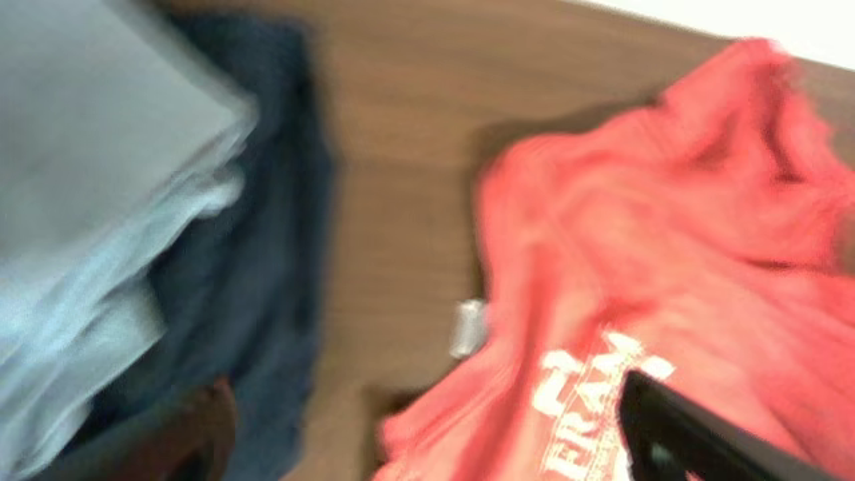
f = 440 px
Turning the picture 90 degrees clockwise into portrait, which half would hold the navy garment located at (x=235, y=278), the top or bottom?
top

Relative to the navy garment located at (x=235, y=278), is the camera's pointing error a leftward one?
no

